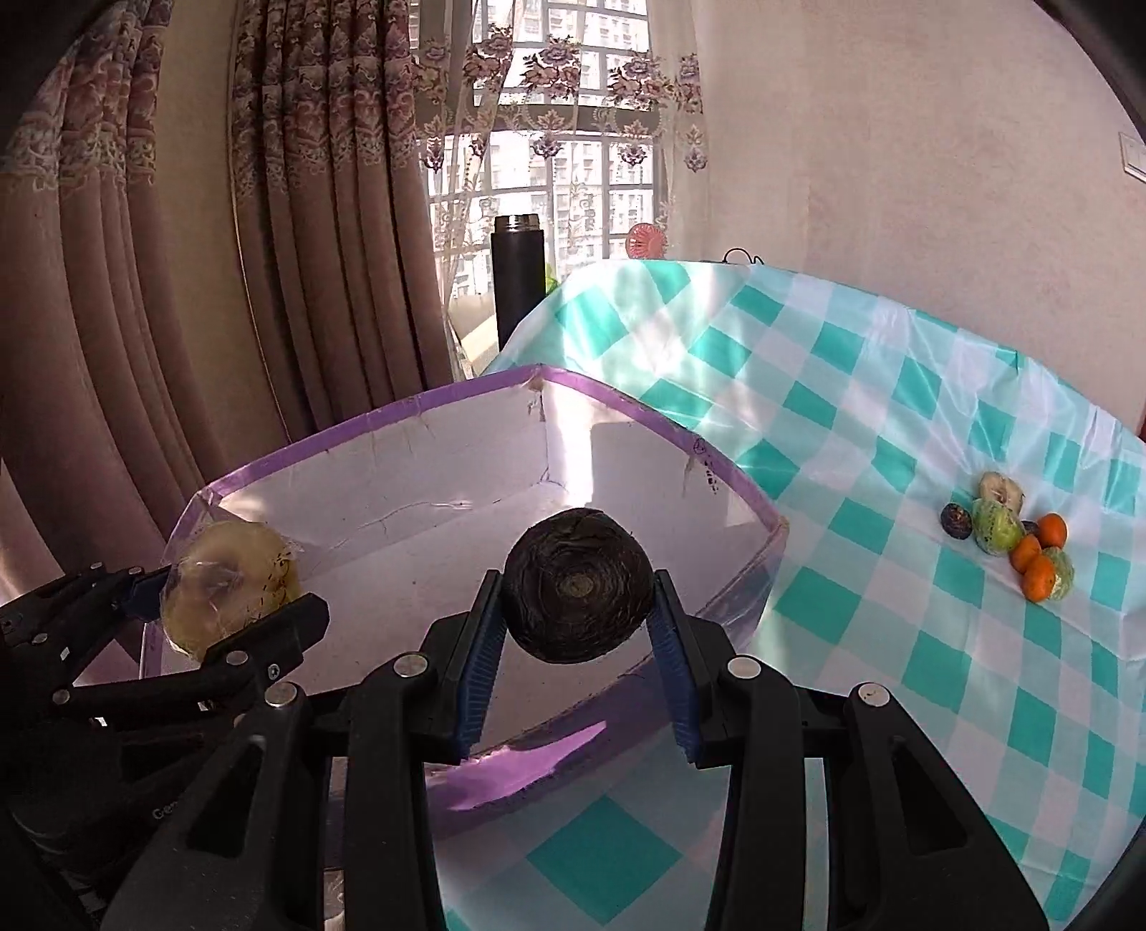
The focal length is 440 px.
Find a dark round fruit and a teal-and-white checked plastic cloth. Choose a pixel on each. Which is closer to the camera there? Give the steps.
Dark round fruit: pixel (579, 580), depth ≈ 11.1 cm
Teal-and-white checked plastic cloth: pixel (865, 412), depth ≈ 41.9 cm
Depths: 11.1 < 41.9
Answer: dark round fruit
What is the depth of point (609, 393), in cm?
30.7
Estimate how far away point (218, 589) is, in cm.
11.6
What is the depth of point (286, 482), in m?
0.283
